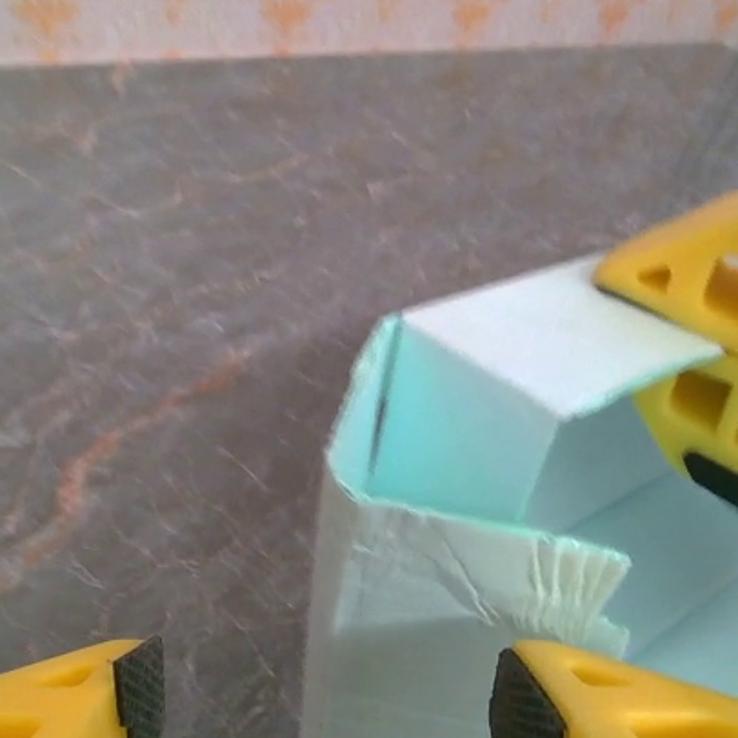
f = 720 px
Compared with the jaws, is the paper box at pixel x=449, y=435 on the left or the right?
Right, that's it.
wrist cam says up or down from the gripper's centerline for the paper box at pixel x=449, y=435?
Move the hand up.
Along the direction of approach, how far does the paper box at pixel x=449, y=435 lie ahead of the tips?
About 40 millimetres, forward only.
